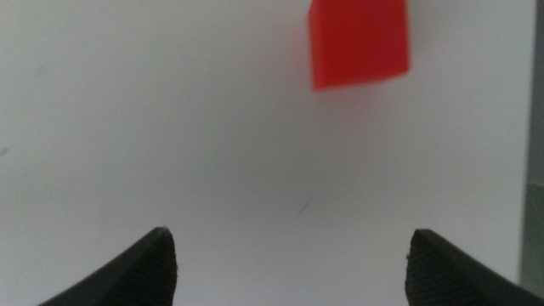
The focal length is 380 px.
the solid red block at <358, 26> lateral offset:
Right by 40 mm.
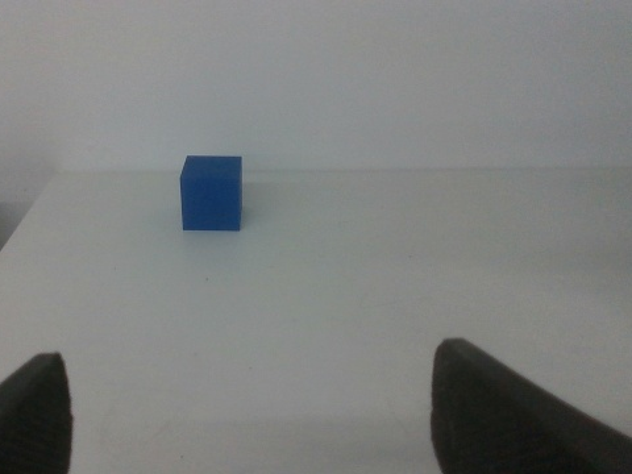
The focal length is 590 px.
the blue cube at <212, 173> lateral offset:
Left by 24 mm.
